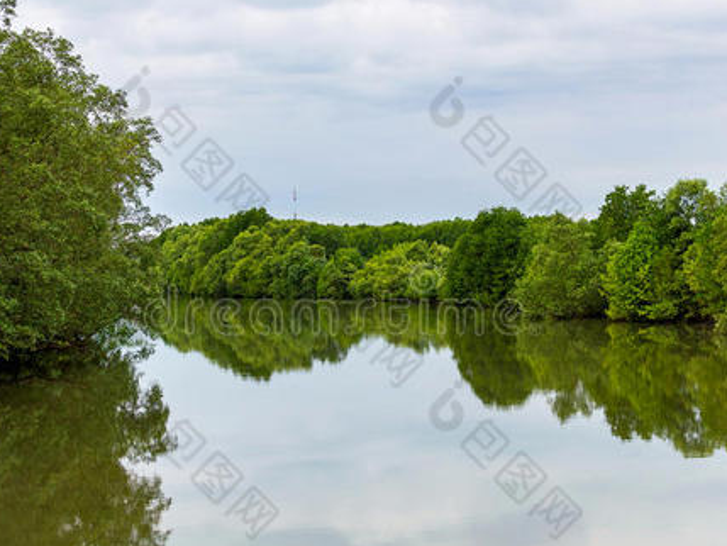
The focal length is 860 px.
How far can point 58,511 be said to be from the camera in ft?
39.4

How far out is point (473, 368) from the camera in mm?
30364

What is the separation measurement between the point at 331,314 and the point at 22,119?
160 ft

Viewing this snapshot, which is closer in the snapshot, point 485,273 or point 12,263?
point 12,263

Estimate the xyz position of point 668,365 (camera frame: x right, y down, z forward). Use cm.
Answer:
(1046, 318, 2978)

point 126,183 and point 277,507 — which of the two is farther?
point 126,183

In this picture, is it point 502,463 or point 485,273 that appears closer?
point 502,463

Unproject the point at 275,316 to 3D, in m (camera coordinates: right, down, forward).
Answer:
(-7.17, 3.52, 69.90)

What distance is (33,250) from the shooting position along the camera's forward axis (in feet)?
77.2

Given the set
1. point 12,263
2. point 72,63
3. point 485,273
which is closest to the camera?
point 12,263

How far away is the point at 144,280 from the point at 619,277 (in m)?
31.8

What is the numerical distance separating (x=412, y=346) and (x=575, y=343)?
7.49m

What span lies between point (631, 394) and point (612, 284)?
3252 centimetres

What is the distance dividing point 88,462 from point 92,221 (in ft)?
37.4

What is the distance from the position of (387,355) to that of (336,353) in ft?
7.68

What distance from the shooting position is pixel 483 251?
260 ft

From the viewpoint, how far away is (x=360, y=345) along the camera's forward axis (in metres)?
40.9

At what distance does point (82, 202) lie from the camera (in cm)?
2449

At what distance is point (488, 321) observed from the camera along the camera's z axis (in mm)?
60255

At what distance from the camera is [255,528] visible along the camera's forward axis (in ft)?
37.9

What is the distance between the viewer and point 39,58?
26.8 meters

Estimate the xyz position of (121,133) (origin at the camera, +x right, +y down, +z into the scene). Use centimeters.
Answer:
(-1054, -607, 3744)

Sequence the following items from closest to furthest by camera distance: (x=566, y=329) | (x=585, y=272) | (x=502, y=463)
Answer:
(x=502, y=463) < (x=566, y=329) < (x=585, y=272)
